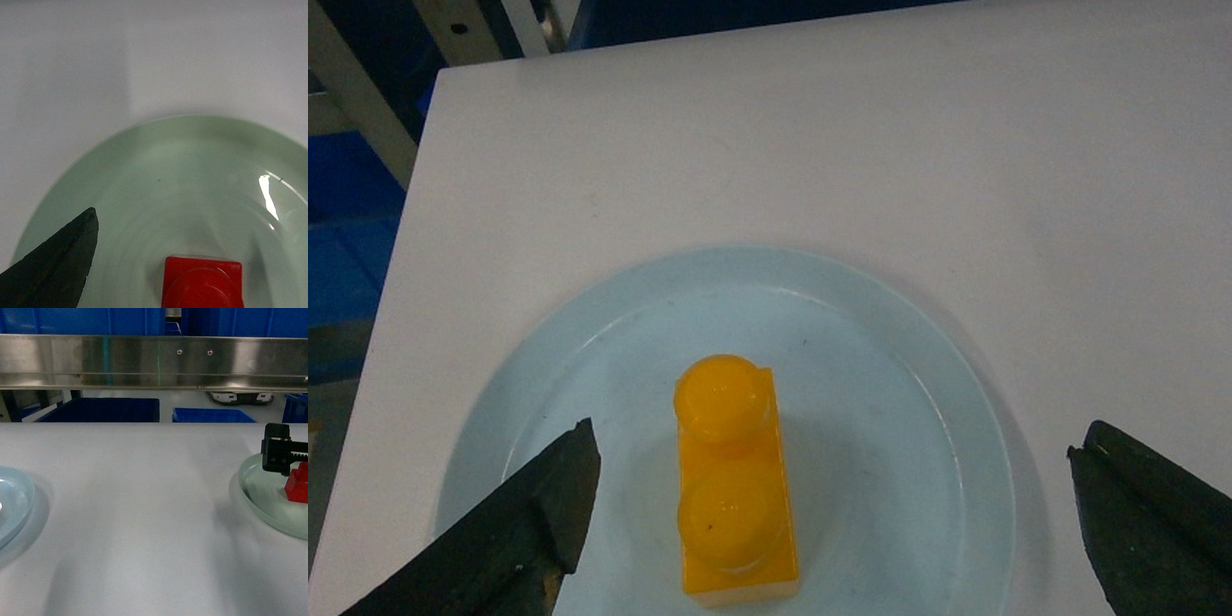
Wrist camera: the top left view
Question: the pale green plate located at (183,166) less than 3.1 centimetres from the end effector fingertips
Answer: no

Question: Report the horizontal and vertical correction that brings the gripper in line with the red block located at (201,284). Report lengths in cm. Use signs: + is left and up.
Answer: 0.1, -1.9

